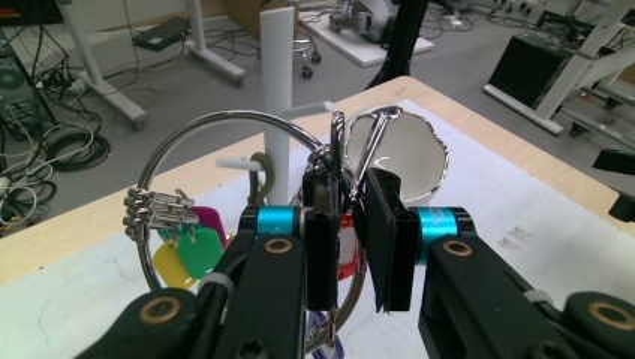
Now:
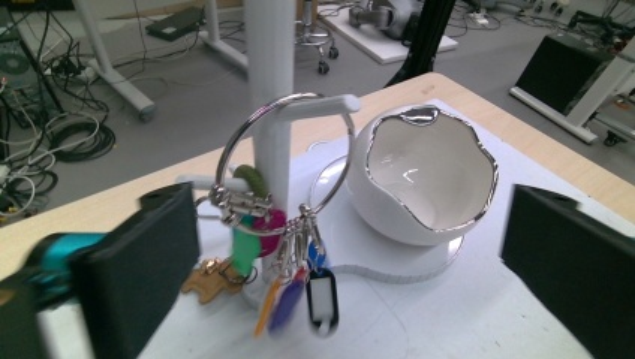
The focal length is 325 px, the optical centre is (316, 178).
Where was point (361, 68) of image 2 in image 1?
[343, 71]
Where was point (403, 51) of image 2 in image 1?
[382, 54]
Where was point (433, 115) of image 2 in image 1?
[396, 113]
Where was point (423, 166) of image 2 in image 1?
[391, 154]
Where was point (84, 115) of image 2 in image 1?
[78, 126]
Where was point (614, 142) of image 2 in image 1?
[578, 133]
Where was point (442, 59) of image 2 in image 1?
[419, 60]
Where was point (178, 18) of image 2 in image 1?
[164, 29]
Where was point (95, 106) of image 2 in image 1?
[88, 117]
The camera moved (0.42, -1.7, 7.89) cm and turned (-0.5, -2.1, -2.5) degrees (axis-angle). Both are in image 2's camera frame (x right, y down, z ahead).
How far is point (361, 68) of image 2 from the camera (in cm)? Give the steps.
Same point in image 1: (343, 71)
Lens distortion: small
Without the rotation = (343, 71) rotated by (0.5, 2.1, 2.5) degrees = (360, 69)
Disparity in x = 360 - 361 = -1 px, too small to triangulate
Depth ≈ 192.3 cm
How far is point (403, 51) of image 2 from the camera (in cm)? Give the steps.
Same point in image 1: (382, 54)
Lens distortion: small
Without the rotation = (382, 54) rotated by (0.5, 2.1, 2.5) degrees = (400, 53)
Disparity in x = 400 - 403 = -3 px, too small to triangulate
Depth ≈ 204.7 cm
